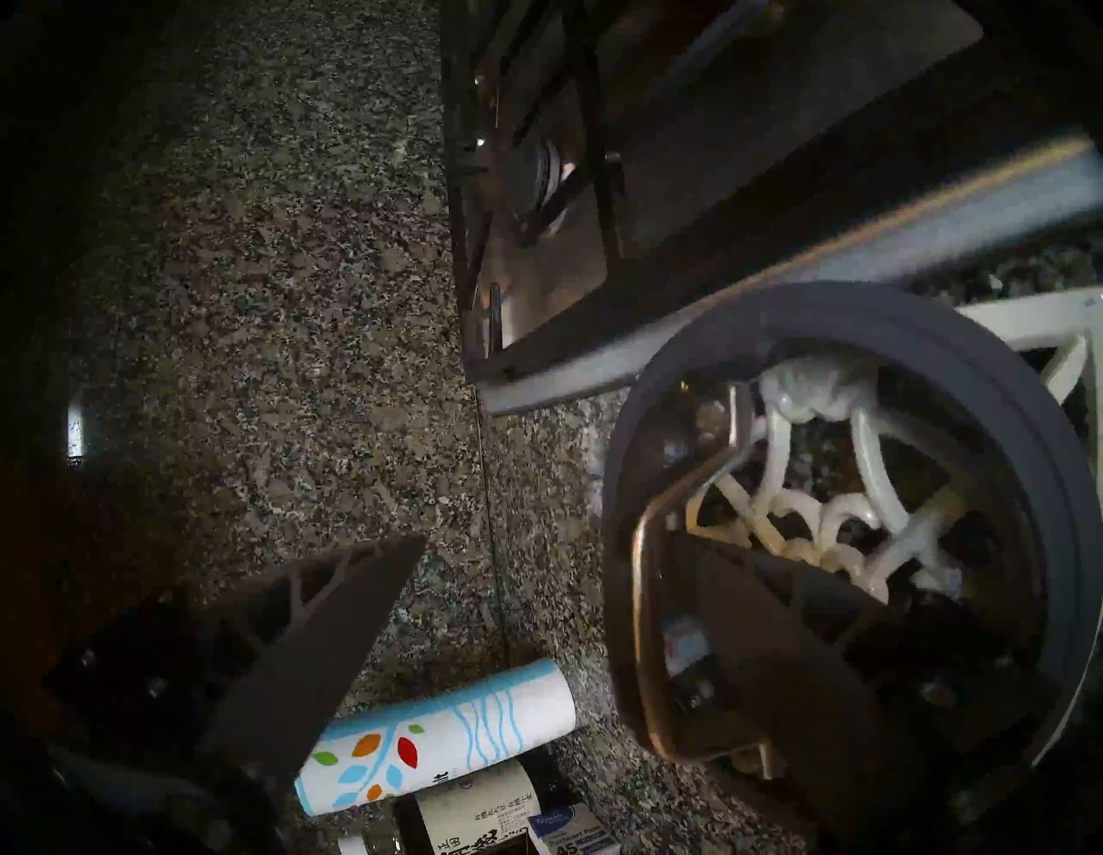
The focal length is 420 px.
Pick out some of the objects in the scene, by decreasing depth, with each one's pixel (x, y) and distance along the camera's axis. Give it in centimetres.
- dark bottle: [485, 810], 31.1 cm
- white patterned cylinder: [373, 755], 25.0 cm
- gas stove: [617, 170], 18.6 cm

